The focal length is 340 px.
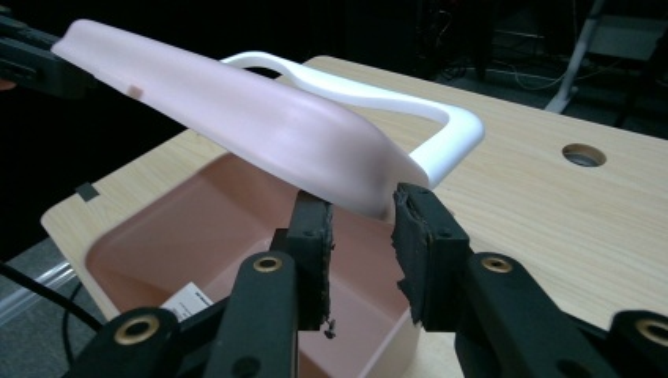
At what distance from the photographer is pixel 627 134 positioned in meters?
0.468

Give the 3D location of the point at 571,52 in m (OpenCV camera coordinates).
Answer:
(1.249, -0.714, 1.785)

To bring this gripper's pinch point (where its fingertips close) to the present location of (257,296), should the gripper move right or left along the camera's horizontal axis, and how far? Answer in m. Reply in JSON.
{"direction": "left", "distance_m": 0.022}

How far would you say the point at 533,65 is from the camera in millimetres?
1874

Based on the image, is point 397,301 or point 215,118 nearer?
point 215,118

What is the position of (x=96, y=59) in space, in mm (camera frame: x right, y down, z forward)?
(-118, -65, 170)

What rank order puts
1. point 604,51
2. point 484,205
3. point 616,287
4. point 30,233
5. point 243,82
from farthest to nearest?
1. point 604,51
2. point 30,233
3. point 484,205
4. point 616,287
5. point 243,82

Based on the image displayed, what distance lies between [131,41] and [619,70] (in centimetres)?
219.5

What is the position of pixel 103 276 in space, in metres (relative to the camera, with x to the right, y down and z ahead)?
(-0.175, 0.067, 0.259)

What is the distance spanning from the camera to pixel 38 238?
1.070 m

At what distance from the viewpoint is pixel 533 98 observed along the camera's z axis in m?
1.661

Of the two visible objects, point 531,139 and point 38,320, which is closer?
point 531,139

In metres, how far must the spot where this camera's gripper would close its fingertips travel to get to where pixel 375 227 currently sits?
0.136

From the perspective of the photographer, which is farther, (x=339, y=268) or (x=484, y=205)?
(x=484, y=205)

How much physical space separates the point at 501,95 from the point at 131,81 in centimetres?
187.2

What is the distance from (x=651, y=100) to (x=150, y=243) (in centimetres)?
207.6

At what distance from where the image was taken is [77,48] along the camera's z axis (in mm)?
181

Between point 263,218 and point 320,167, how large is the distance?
29.2 cm

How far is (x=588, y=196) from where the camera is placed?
397 millimetres

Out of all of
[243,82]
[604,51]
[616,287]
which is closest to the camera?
[243,82]

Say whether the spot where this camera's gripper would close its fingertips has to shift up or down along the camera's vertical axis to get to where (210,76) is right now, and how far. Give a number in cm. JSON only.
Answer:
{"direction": "up", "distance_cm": 5.0}

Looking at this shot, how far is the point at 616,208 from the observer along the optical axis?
0.379 m

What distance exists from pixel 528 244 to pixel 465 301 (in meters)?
0.338

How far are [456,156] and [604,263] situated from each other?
283 mm

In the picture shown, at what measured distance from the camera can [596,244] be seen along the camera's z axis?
350 mm

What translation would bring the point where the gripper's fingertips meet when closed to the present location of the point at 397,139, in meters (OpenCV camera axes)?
(0.087, -0.080, 0.400)

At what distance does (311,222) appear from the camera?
82 millimetres
